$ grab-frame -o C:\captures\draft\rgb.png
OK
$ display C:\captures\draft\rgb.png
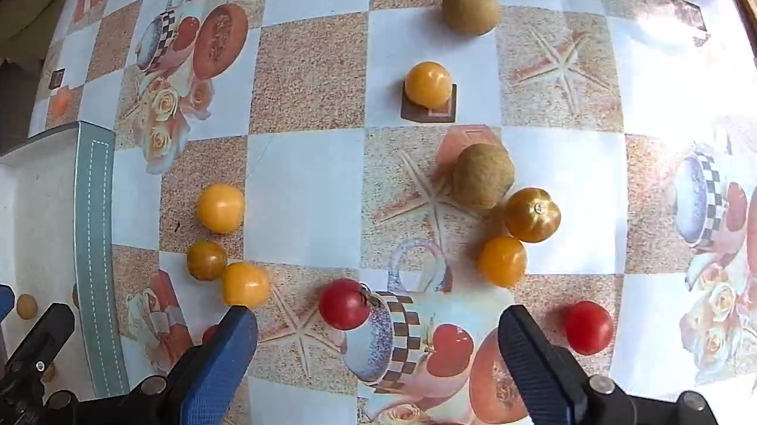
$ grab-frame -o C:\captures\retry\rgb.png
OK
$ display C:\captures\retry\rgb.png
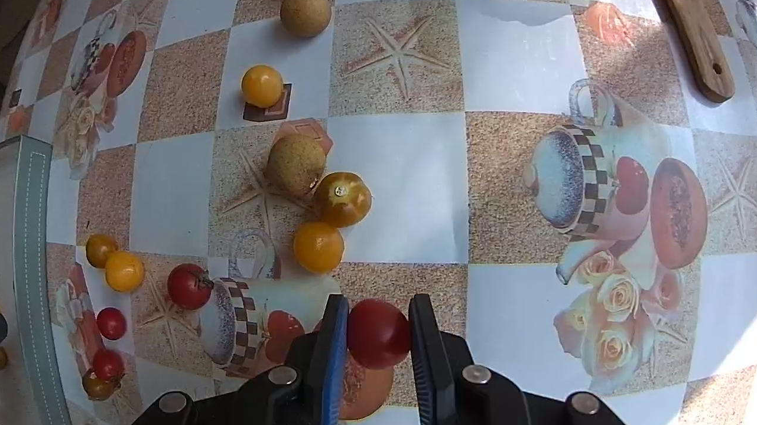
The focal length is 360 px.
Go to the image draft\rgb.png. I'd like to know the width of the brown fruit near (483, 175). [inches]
A grasp on the brown fruit near (483, 175) requires a jaw opening of about 1.0in.

